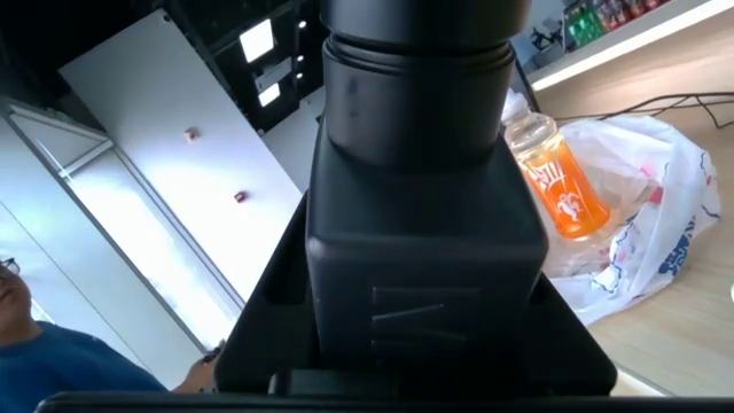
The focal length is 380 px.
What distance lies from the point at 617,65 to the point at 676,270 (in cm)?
53.3

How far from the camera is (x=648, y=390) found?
0.307 meters

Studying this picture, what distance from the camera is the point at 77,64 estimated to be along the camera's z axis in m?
3.168

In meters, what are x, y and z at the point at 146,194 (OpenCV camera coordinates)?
(-1.971, -0.114, 3.341)

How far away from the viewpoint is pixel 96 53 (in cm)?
319.3

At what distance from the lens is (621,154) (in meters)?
0.487

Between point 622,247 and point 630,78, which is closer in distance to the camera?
point 622,247

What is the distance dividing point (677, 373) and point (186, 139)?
3.726 m

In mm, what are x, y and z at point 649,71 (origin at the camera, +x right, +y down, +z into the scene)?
(529, -251, 680)

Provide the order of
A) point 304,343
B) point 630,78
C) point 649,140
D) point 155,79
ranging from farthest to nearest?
1. point 155,79
2. point 630,78
3. point 649,140
4. point 304,343

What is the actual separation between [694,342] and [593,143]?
293mm

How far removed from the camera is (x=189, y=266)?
3.448m

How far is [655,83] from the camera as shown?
686 millimetres

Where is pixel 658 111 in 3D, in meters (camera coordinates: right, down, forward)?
(0.553, -0.179, 0.689)

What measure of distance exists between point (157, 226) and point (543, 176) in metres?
3.583

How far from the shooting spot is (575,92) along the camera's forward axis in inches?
33.77

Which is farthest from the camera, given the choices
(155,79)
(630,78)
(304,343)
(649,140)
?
(155,79)

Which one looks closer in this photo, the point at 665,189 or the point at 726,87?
the point at 665,189

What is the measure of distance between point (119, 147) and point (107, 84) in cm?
55.4

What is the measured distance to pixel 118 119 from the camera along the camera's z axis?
10.797ft

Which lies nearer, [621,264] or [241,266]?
[621,264]

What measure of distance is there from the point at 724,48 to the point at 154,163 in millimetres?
3748

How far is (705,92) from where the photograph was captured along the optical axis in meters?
0.619
